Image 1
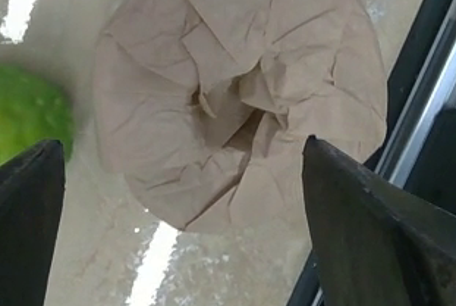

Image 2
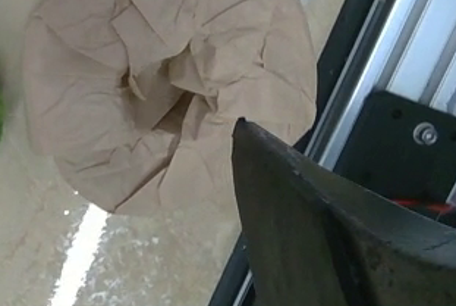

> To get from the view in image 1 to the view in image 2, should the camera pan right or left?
Right.
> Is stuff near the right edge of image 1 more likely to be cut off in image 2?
No.
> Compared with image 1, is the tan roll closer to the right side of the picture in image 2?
No.
